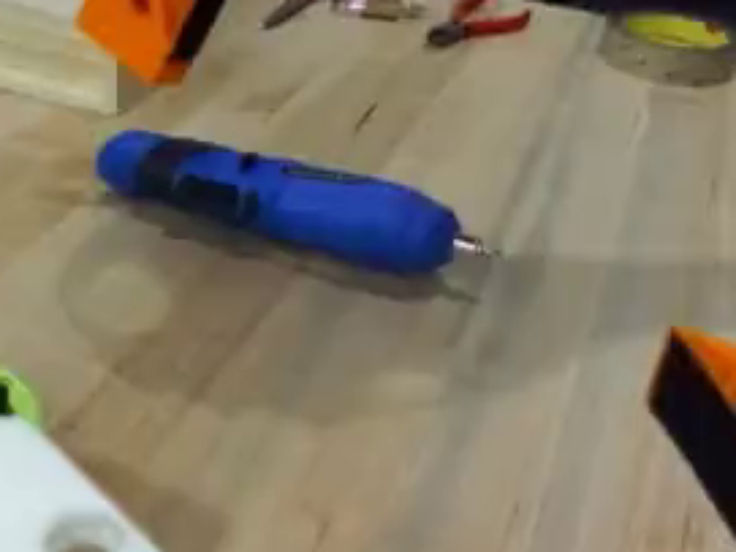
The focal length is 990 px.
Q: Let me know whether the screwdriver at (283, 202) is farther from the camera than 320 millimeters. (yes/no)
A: Yes
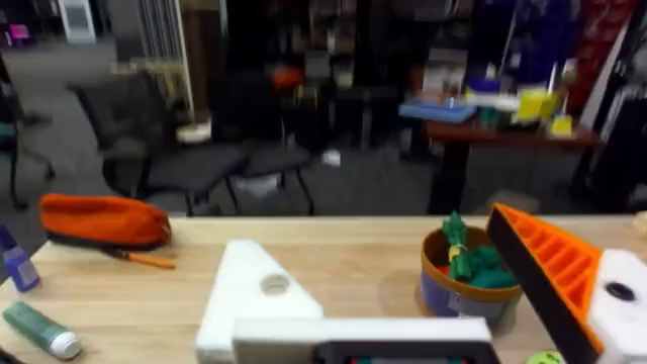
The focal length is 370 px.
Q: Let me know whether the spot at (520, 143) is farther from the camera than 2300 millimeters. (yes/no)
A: No
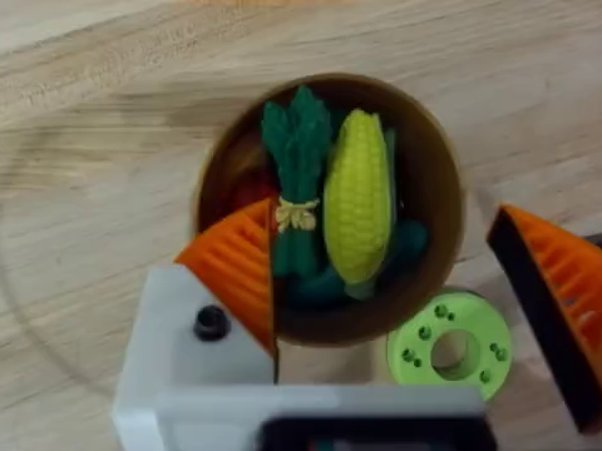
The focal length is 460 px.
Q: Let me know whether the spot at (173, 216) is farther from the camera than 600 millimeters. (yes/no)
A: No
